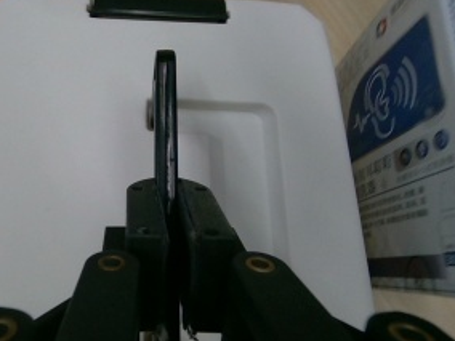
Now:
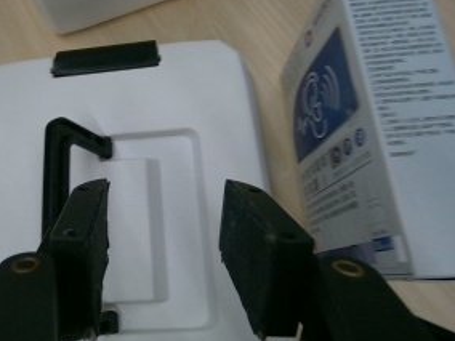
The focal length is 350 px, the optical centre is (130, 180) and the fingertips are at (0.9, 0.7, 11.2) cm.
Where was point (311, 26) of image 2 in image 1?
[387, 13]
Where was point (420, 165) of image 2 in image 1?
out of view
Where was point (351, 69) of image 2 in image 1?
[439, 64]
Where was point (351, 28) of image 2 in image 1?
[445, 17]
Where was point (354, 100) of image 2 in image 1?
[439, 98]
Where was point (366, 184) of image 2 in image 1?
[442, 192]
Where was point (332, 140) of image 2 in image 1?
[401, 140]
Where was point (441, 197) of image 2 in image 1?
out of view
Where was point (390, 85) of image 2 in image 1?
out of view
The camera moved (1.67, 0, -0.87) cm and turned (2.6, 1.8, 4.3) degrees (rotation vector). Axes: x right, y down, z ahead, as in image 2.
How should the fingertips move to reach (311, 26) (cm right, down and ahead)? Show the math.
In image 1: (387, 13)
Lens distortion: small
Corrected for the turn = (387, 13) rotated by (-2.6, -1.8, -4.3) degrees = (353, 18)
Parallax in x = 353 - 311 = 42 px
Pixels from centre = 353 - 130 = 223 px
Depth = (focal length × move right - pixels from centre × move ahead) / parallax = (350 × 1.67 - 223 × (-0.87)) / 42 = (584.5 - (-194.01)) / 42 = 778.51 / 42 = 18.5 cm
Right of the camera ≈ 9.7 cm
Down from the camera ≈ -8.3 cm
Offset = (right, down, depth) - fingertips = (9.7, -8.3, 18.5) - (0.9, 0.7, 11.2) = (8.8, -9.0, 7.3) cm
Between the fingers? no
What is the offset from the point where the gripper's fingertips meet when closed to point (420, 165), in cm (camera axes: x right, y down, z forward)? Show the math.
In image 1: out of view, so can't triangulate
Depth by eye ≈ 12.5 cm
Right of the camera = (x - centre x) × depth / focal length = (420 - 130) × 12.5 / 350 = 10.4 cm
Down from the camera = (y - centre y) × depth / focal length = (165 - 180) × 12.5 / 350 = -0.5 cm
Offset = (right, down, depth) - fingertips = (10.4, -0.5, 12.5) - (0.9, 0.7, 11.2) = (9.5, -1.2, 1.3) cm
Between the fingers? no
